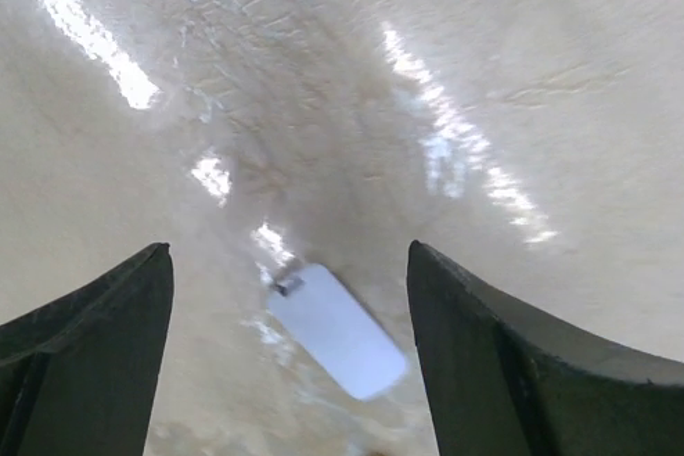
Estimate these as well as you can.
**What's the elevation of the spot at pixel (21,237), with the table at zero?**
About 0.000 m.

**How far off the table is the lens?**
About 0.191 m.

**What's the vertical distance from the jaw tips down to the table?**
About 0.052 m.

